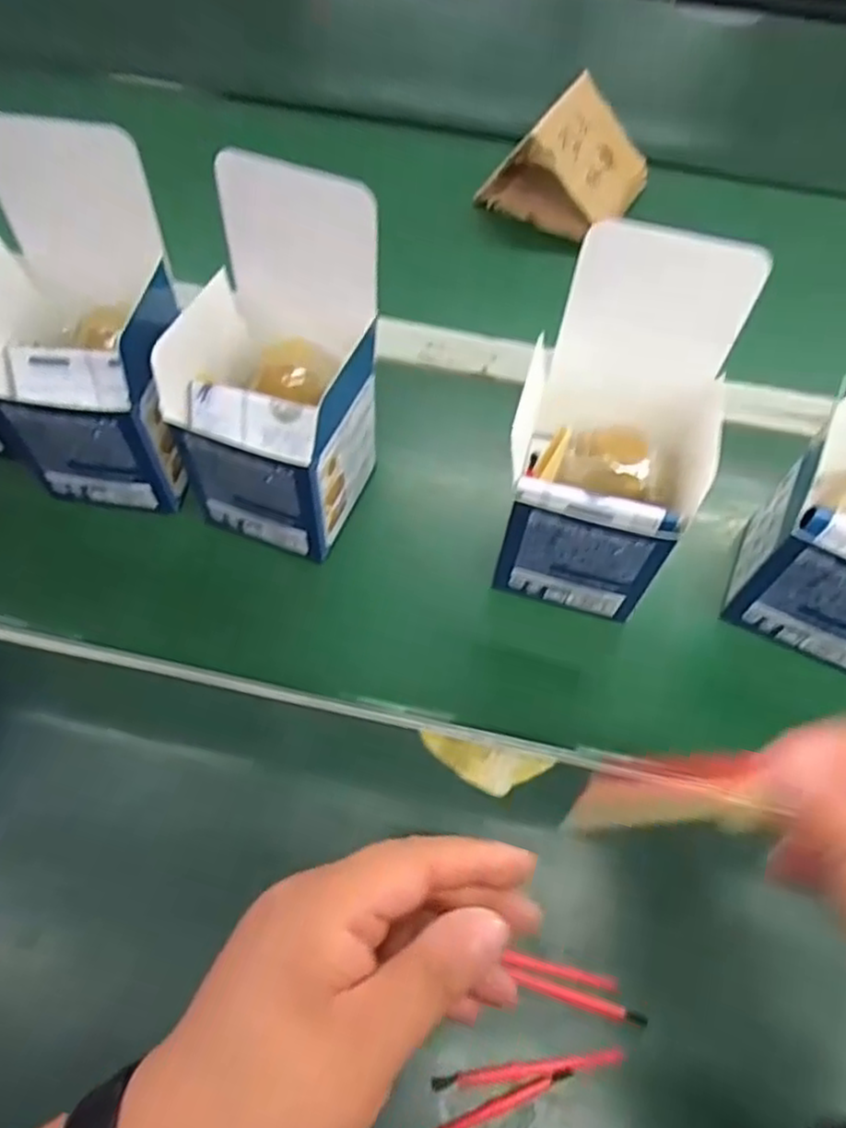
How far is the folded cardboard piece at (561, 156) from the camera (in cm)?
57.8
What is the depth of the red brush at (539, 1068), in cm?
30.1
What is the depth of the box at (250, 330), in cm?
37.1
